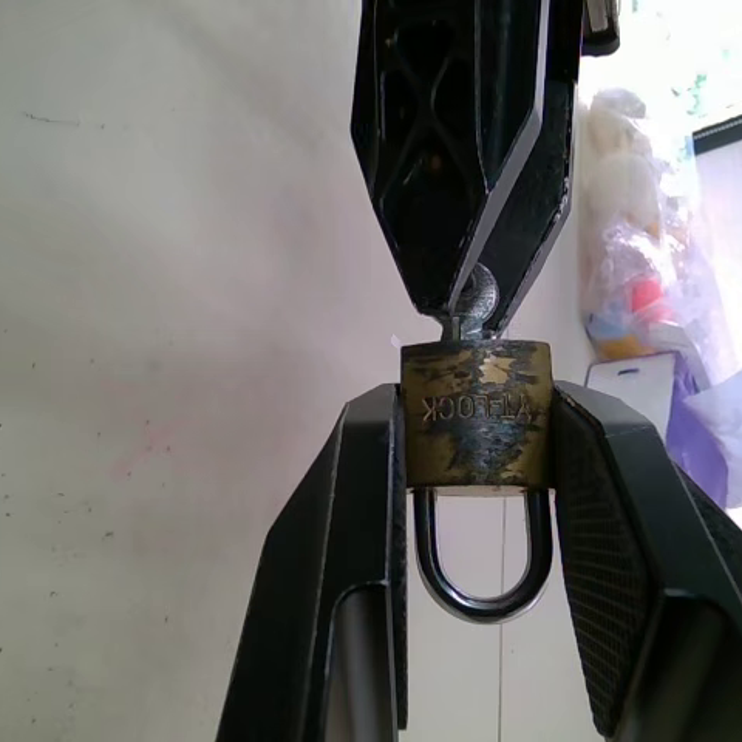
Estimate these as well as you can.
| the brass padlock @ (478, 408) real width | 2.1 cm. |
